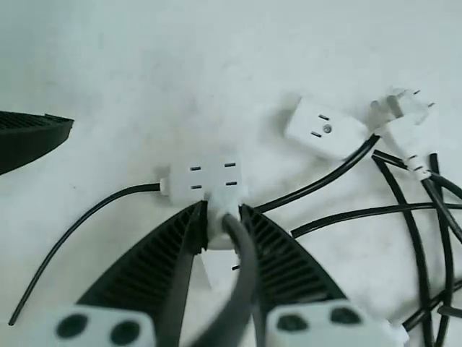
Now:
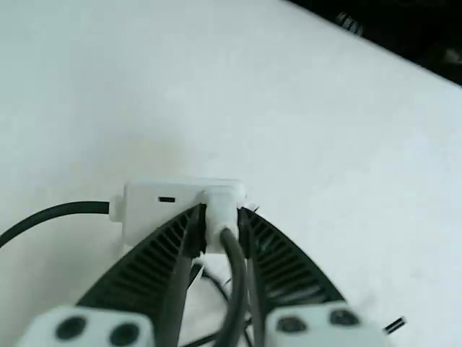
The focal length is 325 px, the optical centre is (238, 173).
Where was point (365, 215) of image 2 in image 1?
out of view
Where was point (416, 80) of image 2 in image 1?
out of view
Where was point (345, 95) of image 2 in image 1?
out of view
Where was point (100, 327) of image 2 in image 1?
on the gripper
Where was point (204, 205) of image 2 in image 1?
moved
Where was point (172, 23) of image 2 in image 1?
out of view
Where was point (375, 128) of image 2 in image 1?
out of view
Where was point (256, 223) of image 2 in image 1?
on the gripper
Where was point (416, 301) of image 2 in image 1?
out of view
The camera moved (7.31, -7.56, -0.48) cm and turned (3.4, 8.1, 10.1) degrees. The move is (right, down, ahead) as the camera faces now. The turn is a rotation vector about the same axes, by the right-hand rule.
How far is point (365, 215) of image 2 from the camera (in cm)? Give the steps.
Match in image 1: out of view, so can't triangulate
Depth ≈ 25.2 cm
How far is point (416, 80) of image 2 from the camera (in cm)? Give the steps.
Match in image 1: out of view, so can't triangulate
Depth ≈ 29.4 cm
